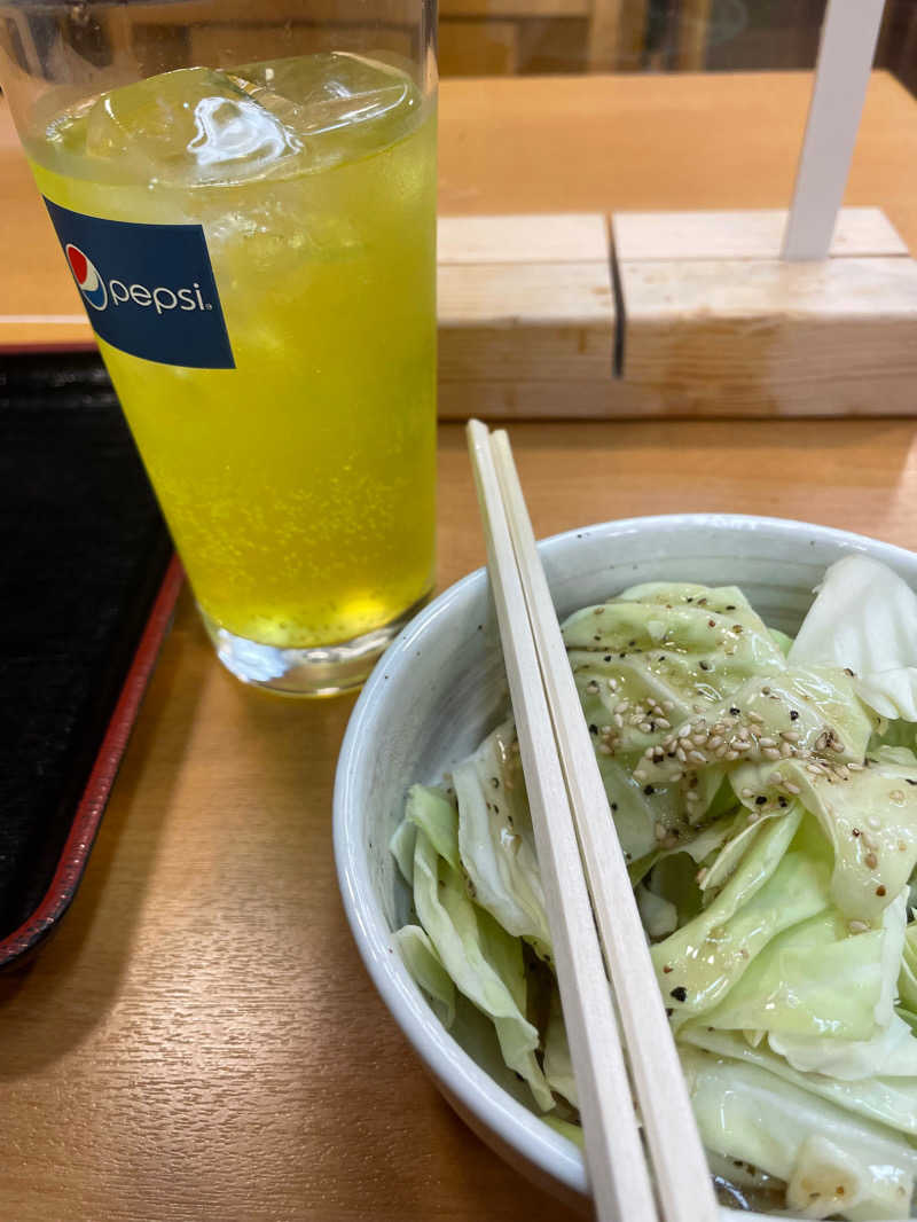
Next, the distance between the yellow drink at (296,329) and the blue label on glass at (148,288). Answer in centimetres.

My estimate is 2.6 cm.

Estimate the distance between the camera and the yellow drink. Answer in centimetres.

I'd estimate 21.4 cm.

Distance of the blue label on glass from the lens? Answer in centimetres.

It's 20.4 cm away.

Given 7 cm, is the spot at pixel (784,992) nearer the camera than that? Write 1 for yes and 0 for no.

0

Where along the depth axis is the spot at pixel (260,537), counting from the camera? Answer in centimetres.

23.6 cm or so.

